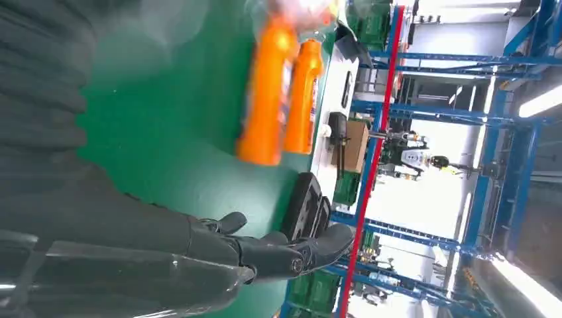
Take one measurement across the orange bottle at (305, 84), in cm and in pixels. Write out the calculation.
True size: about 25.4 cm
Opposite edges: (296, 152), (312, 39)
Size in the image = sqrt((312 - 296)^2 + (152 - 39)^2) = 114 px
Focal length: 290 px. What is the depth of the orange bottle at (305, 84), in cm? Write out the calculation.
Distance from the camera = focal length * true size / size in the image = 290 * 25.4 / 114 = 64.6 cm
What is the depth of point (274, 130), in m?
0.51
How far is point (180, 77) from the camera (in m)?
0.36
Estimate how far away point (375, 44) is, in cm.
256.9
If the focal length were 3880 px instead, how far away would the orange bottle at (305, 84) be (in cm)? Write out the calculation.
Distance from the camera = focal length * true size / size in the image = 3880 * 25.4 / 114 = 864.5 cm
